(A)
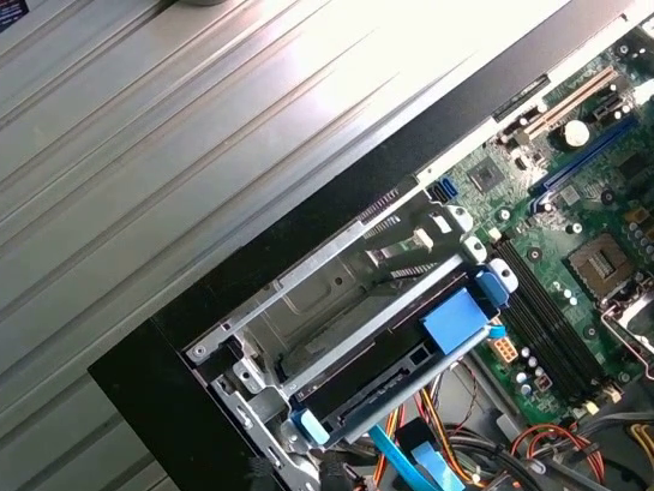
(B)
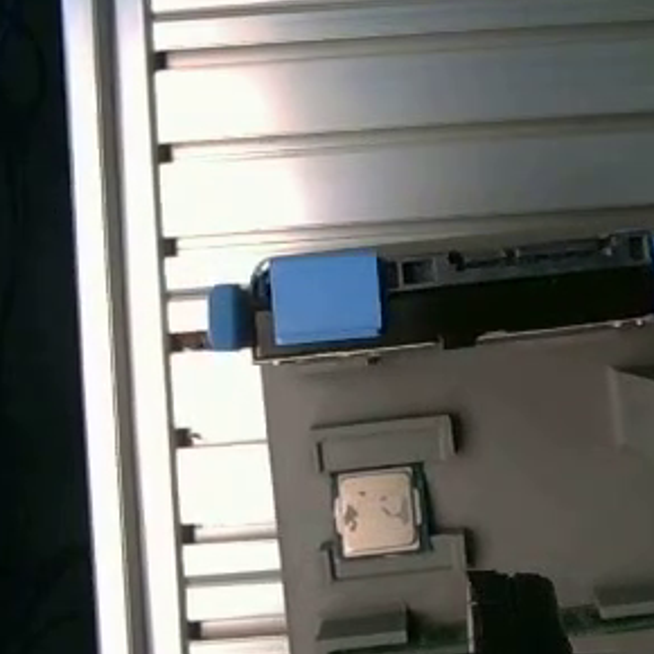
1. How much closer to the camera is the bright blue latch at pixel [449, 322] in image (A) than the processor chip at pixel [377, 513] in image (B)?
134 millimeters.
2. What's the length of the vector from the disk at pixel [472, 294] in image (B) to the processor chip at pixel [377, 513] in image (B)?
~166 millimeters.
